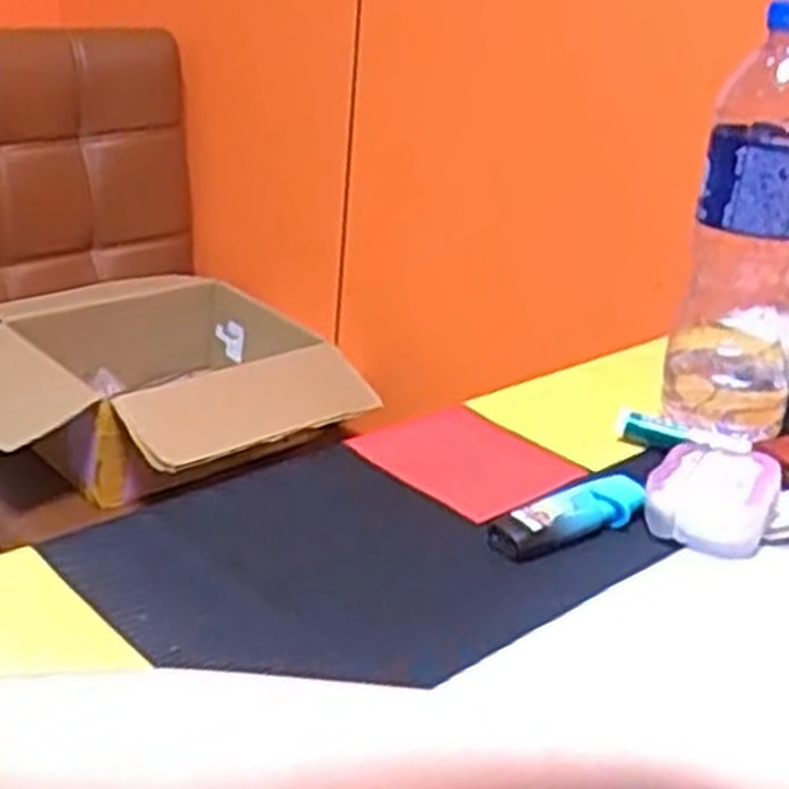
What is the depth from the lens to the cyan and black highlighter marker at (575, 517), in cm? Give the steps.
Edges: (488, 544), (644, 490)
Real span across the line of sight: about 7.4 cm
Span in the image = sqrt((644 - 488)^2 + (544 - 490)^2) = 165 px
Focal length: about 1120 px
Depth = focal length * real span / span in the image = 1120 * 7.4 / 165 = 50.2 cm
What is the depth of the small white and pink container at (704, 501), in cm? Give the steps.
Edges: (644, 495), (779, 495)
Real span across the line of sight: about 6.2 cm
Span in the image = 779 - 644 = 135 px
Depth = focal length * real span / span in the image = 1120 * 6.2 / 135 = 51.4 cm
